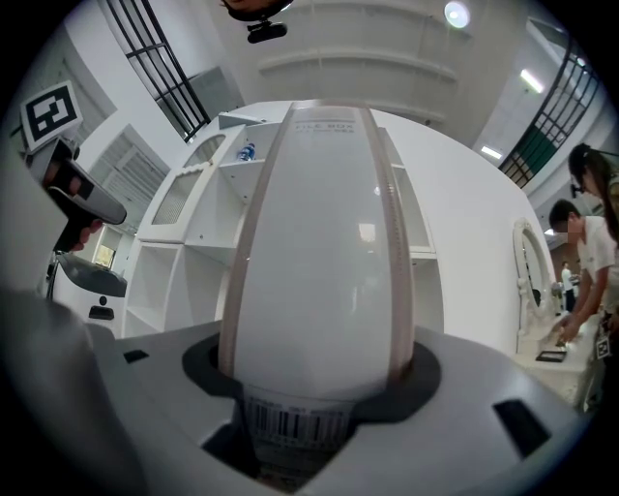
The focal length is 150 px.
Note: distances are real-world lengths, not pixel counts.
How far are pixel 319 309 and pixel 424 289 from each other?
1.365ft

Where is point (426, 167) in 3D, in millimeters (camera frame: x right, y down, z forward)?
(703, -477, 688)

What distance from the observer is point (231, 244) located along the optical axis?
338mm

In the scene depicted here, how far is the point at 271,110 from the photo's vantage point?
116.4 cm

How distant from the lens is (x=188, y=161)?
0.502 m

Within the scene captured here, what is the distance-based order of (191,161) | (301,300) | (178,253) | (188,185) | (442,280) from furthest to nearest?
(191,161), (188,185), (178,253), (442,280), (301,300)

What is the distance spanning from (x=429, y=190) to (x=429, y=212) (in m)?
0.160

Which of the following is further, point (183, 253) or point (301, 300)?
point (183, 253)

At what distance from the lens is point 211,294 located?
1.505 feet

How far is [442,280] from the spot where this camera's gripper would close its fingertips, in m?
0.366

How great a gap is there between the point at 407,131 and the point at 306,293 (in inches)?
58.11

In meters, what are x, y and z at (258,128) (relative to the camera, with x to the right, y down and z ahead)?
(-0.253, -0.573, 0.581)

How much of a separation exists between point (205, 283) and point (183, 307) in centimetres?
11.6

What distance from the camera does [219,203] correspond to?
49.0 centimetres

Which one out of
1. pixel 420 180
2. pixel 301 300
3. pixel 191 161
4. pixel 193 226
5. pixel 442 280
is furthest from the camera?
pixel 420 180

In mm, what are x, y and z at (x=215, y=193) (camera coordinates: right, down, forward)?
(-346, -190, 461)

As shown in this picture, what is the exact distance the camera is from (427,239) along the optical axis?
314mm

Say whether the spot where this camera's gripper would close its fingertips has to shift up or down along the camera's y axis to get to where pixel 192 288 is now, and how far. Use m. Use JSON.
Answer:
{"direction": "down", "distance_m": 0.080}

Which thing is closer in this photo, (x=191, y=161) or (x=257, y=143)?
(x=191, y=161)

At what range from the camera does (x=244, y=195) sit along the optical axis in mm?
610

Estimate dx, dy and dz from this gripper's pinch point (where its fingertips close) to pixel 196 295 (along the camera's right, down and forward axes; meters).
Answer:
(-0.358, 0.109, 0.280)

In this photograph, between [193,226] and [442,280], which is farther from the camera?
[193,226]

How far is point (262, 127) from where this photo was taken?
577 millimetres

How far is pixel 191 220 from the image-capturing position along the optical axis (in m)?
0.364

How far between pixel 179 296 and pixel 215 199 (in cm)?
34.7

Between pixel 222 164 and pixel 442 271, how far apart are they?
77.2 cm

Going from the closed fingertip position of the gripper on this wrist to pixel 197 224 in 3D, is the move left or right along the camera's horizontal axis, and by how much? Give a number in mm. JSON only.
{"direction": "left", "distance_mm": 349}
